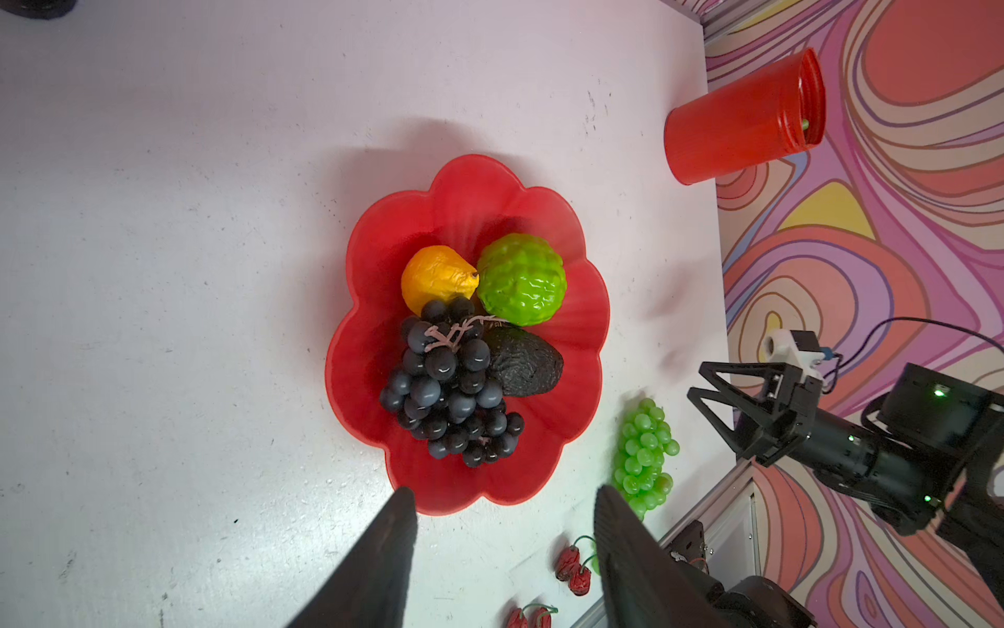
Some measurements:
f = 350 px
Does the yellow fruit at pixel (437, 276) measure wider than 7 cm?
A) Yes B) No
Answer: B) No
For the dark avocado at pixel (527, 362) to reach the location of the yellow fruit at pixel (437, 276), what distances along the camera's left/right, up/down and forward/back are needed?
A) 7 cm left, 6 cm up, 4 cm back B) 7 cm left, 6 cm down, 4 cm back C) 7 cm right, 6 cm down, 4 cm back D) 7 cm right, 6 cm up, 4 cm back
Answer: A) 7 cm left, 6 cm up, 4 cm back
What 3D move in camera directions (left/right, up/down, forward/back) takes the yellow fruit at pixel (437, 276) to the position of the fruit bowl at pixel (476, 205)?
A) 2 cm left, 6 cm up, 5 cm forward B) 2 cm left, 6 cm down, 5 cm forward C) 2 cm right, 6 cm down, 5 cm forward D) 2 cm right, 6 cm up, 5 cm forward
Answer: D) 2 cm right, 6 cm up, 5 cm forward
